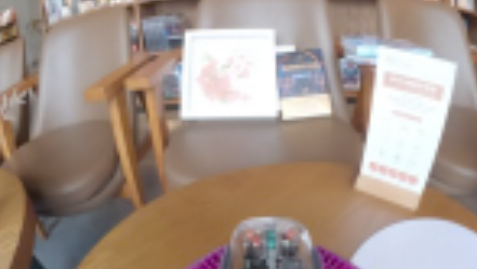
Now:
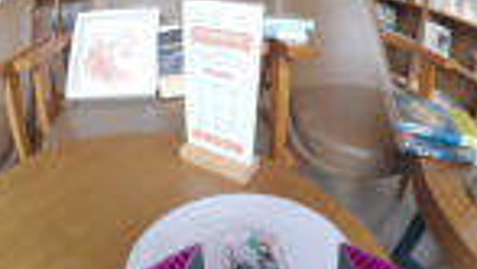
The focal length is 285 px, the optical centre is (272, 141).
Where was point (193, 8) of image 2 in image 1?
[387, 56]
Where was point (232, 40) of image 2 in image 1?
[424, 89]
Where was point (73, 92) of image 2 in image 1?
[187, 112]
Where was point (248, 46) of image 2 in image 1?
[439, 96]
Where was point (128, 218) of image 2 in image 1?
[328, 247]
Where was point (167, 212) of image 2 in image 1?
[361, 239]
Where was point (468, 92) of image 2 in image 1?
out of view
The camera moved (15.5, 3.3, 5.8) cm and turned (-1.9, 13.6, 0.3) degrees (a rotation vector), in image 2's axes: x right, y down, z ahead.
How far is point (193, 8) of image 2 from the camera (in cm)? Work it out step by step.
In image 1: (387, 56)
Lens distortion: too large to triangulate
Depth by eye ≈ 29.2 cm
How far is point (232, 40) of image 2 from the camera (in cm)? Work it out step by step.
In image 1: (424, 89)
Lens distortion: too large to triangulate
Depth by eye ≈ 29.4 cm
